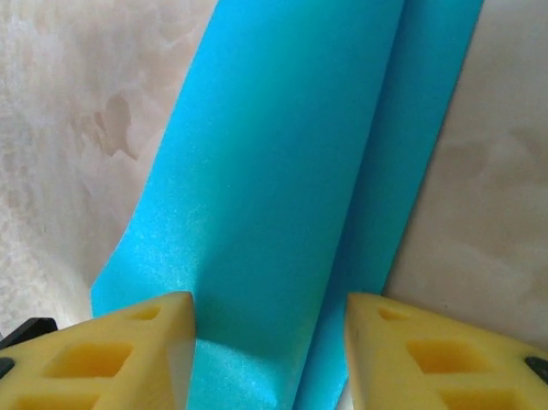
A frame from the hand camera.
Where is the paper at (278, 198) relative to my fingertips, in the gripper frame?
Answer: Right by 0.2 centimeters, up by 2.5 centimeters, forward by 0.7 centimeters.
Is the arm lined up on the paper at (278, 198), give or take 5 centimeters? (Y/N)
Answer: Y.
